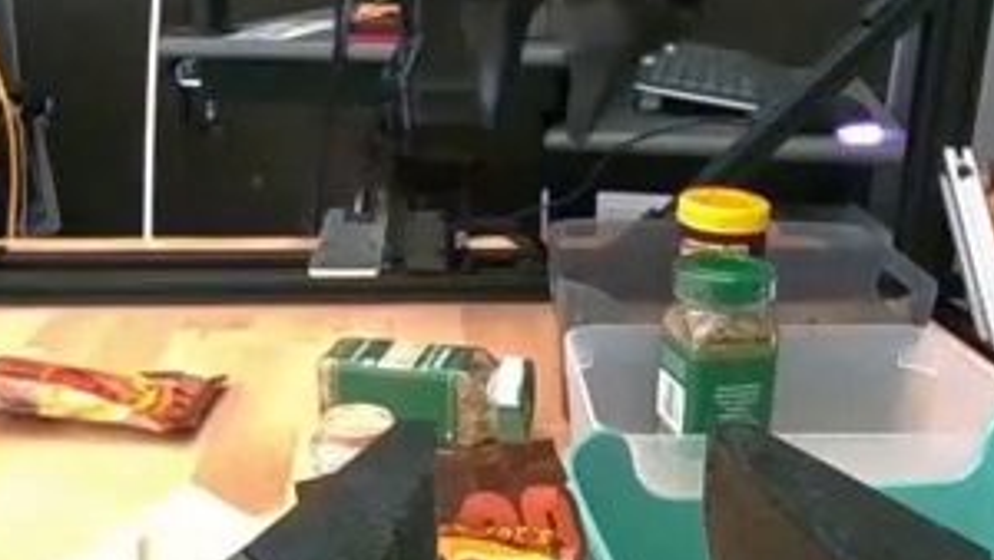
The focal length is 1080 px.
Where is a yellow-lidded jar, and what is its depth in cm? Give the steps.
Location: (723, 213)
Edge pixels: (676, 219), (766, 223)
Apparent size = sqrt((766 - 676)^2 + (223 - 219)^2) = 90 px
Physical size ≈ 4.7 cm
Depth = focal length * physical size / apparent size = 1080 * 4.7 / 90 = 56.4 cm
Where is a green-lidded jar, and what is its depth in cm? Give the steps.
Location: (710, 379)
Edge pixels: (664, 340), (777, 351)
Apparent size = sqrt((777 - 664)^2 + (351 - 340)^2) = 114 px
Physical size ≈ 5.0 cm
Depth = focal length * physical size / apparent size = 1080 * 5.0 / 114 = 47.4 cm
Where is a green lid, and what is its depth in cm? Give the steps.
Location: (723, 280)
Edge pixels: (677, 280), (773, 280)
Apparent size = 773 - 677 = 96 px
Physical size ≈ 4.2 cm
Depth = focal length * physical size / apparent size = 1080 * 4.2 / 96 = 47.2 cm
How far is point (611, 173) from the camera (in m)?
1.12
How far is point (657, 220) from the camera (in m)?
0.68
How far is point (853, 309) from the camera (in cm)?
61.8
